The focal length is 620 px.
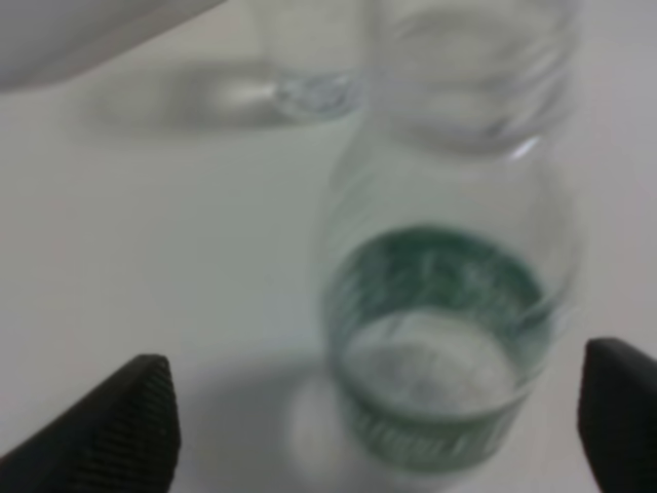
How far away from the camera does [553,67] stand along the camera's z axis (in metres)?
0.344

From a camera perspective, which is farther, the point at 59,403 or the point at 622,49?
the point at 622,49

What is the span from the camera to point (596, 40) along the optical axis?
36.1 centimetres

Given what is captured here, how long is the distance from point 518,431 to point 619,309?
6.7 centimetres

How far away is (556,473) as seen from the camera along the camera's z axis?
198 millimetres

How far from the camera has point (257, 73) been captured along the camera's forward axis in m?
0.349

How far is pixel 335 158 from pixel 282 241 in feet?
0.191

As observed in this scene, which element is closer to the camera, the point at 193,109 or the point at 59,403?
the point at 59,403

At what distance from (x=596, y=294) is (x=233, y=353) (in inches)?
5.55

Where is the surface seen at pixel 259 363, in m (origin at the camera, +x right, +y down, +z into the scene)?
(-0.024, 0.043, 0.224)

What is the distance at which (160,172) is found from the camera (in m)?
0.295

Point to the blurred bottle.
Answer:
(441, 319)

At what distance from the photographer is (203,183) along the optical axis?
29.0 cm

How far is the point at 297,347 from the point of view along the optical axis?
22.9cm

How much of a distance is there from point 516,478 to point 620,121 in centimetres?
19.6

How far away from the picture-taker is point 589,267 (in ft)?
0.830

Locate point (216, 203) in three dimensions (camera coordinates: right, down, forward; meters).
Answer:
(-0.050, -0.018, 0.281)
